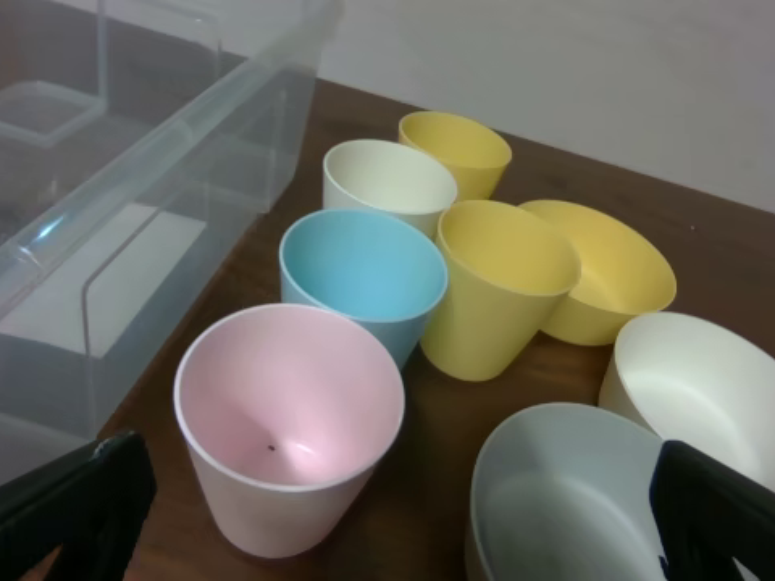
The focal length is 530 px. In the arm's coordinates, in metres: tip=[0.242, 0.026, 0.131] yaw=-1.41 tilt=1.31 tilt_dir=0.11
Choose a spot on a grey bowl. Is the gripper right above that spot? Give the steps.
Grey bowl: at (577, 494)
Going straight down, the gripper lands: below the image
Offset right in the image ≈ 0.117 m
Offset up in the image ≈ 0.083 m
Image right, in the arm's axes = (cos(yaw), sin(yaw)) = (cos(-1.41), sin(-1.41)) = (0.160, -0.987)
Image up, in the arm's axes = (-sin(yaw), cos(yaw)) = (0.987, 0.160)
Move = offset right × image right + offset up × image up = 0.117 × (0.160, -0.987) + 0.083 × (0.987, 0.160) = (0.101, -0.102) m
Target = tip + move = (0.242, 0.026) + (0.101, -0.102) = (0.343, -0.076) m
Distance to move = √(0.101² + (-0.102)²) = 0.144 m
Lined up (within 0.02 m)? 0.144 ≥ 0.02, so no
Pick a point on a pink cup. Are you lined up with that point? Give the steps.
Pink cup: at (291, 422)
Going straight down, the gripper lands: below the image
Offset right in the image ≈ -0.027 m
Offset up in the image ≈ 0.095 m
Image right, in the arm's axes = (cos(yaw), sin(yaw)) = (cos(-1.41), sin(-1.41)) = (0.160, -0.987)
Image up, in the arm's axes = (-sin(yaw), cos(yaw)) = (0.987, 0.160)
Move = offset right × image right + offset up × image up = -0.027 × (0.160, -0.987) + 0.095 × (0.987, 0.160) = (0.089, 0.042) m
Target = tip + move = (0.242, 0.026) + (0.089, 0.042) = (0.331, 0.068) m
Distance to move = √(0.089² + 0.042²) = 0.098 m
Lined up (within 0.02 m)? 0.098 ≥ 0.02, so no
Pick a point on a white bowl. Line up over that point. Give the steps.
White bowl: at (714, 402)
Going straight down, the gripper lands: below the image
Offset right in the image ≈ 0.229 m
Offset up in the image ≈ 0.156 m
Image right, in the arm's axes = (cos(yaw), sin(yaw)) = (cos(-1.41), sin(-1.41)) = (0.160, -0.987)
Image up, in the arm's axes = (-sin(yaw), cos(yaw)) = (0.987, 0.160)
Move = offset right × image right + offset up × image up = 0.229 × (0.160, -0.987) + 0.156 × (0.987, 0.160) = (0.191, -0.201) m
Target = tip + move = (0.242, 0.026) + (0.191, -0.201) = (0.433, -0.175) m
Distance to move = √(0.191² + (-0.201)²) = 0.277 m
Already lined up (within 0.02 m)? 0.277 ≥ 0.02, so no
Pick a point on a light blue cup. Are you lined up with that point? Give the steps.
Light blue cup: at (364, 278)
Going straight down, the gripper lands: below the image
Offset right in the image ≈ -0.001 m
Offset up in the image ≈ 0.166 m
Image right, in the arm's axes = (cos(yaw), sin(yaw)) = (cos(-1.41), sin(-1.41)) = (0.160, -0.987)
Image up, in the arm's axes = (-sin(yaw), cos(yaw)) = (0.987, 0.160)
Move = offset right × image right + offset up × image up = -0.001 × (0.160, -0.987) + 0.166 × (0.987, 0.160) = (0.164, 0.028) m
Target = tip + move = (0.242, 0.026) + (0.164, 0.028) = (0.406, 0.054) m
Distance to move = √(0.164² + 0.028²) = 0.166 m
Lined up (within 0.02 m)? 0.166 ≥ 0.02, so no
